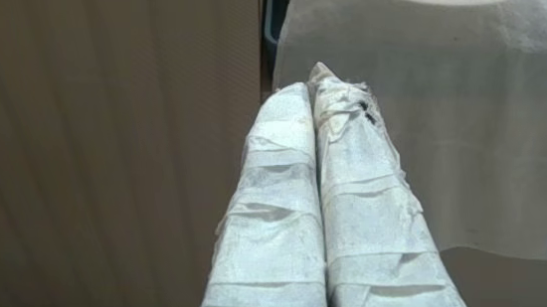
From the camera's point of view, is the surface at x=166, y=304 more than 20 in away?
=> yes
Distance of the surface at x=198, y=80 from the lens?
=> approx. 18.5 in
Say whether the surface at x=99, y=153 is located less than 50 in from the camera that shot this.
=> yes
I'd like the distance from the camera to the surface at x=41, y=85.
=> approx. 19.0 in
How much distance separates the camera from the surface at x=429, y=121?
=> approx. 19.9 in
